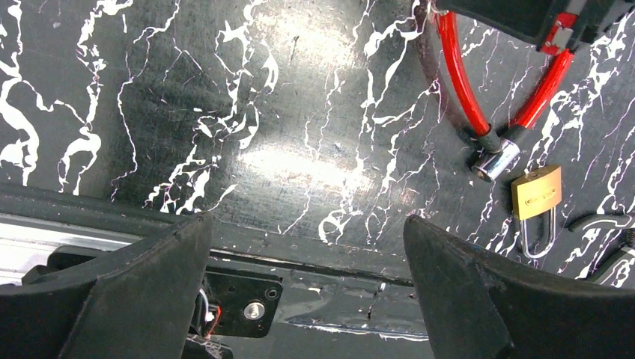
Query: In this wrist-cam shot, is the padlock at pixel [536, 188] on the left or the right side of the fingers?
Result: right
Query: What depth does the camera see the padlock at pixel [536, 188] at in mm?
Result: 344 millimeters
